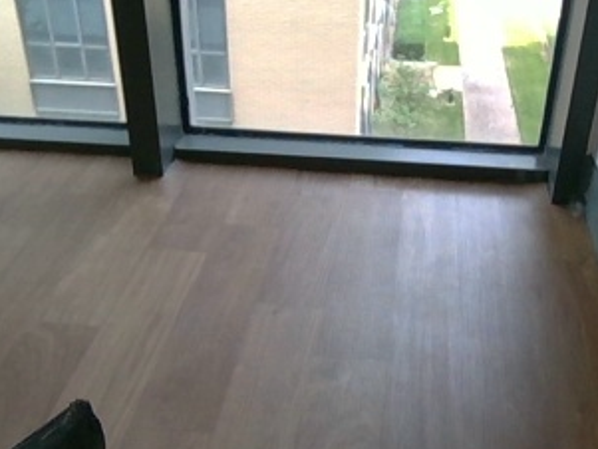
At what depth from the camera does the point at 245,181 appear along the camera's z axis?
132mm

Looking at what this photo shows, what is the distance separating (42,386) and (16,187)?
0.169 ft

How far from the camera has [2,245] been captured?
0.375 ft

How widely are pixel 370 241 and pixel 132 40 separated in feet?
0.154

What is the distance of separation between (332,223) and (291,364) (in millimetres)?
33

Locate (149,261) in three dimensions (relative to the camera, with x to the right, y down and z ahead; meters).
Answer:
(-0.020, 0.005, 0.110)

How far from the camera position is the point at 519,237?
115 millimetres

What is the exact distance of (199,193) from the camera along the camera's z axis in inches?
5.02

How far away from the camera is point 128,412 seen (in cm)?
8.4

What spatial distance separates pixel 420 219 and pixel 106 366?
52 millimetres

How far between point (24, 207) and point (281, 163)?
4.1cm

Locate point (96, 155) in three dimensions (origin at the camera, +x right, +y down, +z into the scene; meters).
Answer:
(-0.035, -0.012, 0.141)

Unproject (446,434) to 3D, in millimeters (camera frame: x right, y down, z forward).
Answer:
(15, 22, 80)

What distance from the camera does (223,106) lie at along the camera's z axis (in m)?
0.162

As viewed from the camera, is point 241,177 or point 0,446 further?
point 241,177

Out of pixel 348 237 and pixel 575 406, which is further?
pixel 348 237

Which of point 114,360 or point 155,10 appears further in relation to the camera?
point 155,10

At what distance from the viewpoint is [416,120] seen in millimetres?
157

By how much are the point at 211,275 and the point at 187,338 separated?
1.4 centimetres

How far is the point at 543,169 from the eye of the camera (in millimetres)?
128

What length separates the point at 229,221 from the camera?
120 millimetres
